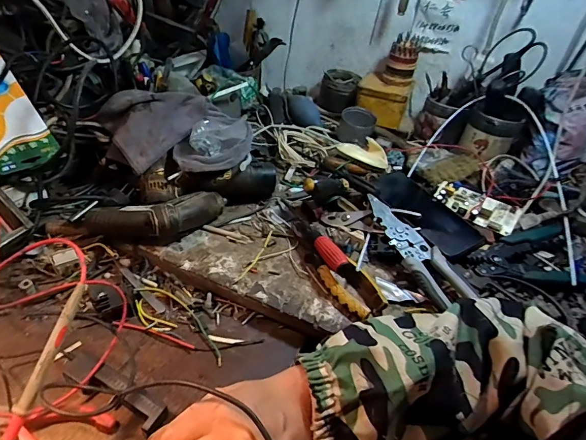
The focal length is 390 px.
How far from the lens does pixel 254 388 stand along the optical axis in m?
0.269

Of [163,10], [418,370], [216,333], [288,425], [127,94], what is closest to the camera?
[288,425]

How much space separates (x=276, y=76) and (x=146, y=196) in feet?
1.772

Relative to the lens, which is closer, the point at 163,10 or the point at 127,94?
the point at 127,94

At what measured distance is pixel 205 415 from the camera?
232 millimetres

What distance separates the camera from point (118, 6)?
0.685 metres

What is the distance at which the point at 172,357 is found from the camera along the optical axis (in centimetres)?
40.8

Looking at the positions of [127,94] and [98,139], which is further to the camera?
[98,139]

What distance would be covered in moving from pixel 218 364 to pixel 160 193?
23.2cm

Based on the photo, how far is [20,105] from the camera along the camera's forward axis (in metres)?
0.527

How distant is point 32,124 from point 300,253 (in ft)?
1.393

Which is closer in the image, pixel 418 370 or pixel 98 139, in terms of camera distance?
pixel 418 370

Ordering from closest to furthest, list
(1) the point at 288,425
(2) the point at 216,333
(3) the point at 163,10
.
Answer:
(1) the point at 288,425
(2) the point at 216,333
(3) the point at 163,10

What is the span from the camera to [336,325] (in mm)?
432

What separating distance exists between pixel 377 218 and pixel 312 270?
0.120m

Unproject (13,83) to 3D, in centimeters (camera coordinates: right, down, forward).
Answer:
(-41.1, -20.0, 53.3)

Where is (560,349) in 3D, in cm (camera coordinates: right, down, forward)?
(19.7, 9.6, 30.6)

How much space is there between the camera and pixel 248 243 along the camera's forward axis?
0.514 m

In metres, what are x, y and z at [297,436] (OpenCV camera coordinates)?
(0.002, 0.141, 0.254)

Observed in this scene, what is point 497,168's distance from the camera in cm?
70.7

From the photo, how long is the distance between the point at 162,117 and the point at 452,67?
61.8cm

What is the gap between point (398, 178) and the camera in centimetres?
64.0

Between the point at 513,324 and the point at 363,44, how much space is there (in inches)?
26.68
